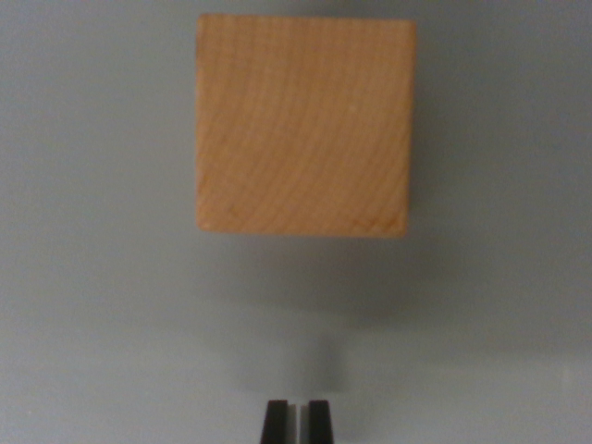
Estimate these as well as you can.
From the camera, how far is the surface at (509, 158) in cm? about 15.9 cm
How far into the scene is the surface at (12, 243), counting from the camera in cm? about 16.1 cm
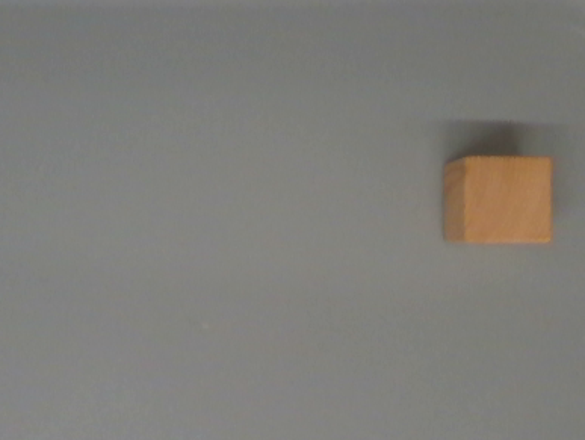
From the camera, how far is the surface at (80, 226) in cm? about 49.8 cm
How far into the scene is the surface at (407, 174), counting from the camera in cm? about 51.3 cm
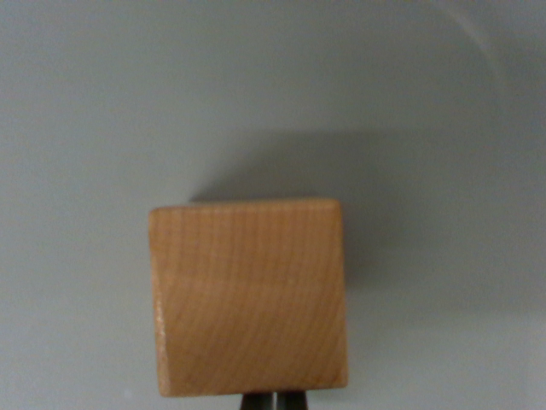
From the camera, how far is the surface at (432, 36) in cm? about 16.0 cm
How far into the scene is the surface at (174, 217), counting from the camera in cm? about 11.7 cm
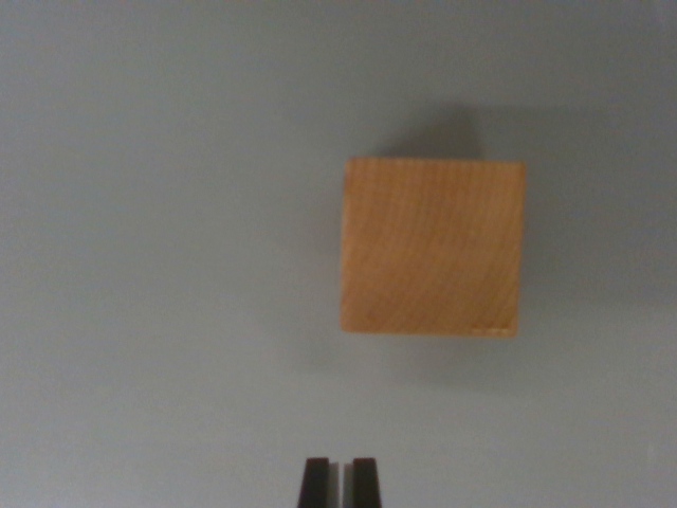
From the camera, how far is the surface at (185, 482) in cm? about 20.6 cm
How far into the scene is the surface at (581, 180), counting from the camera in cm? about 20.1 cm
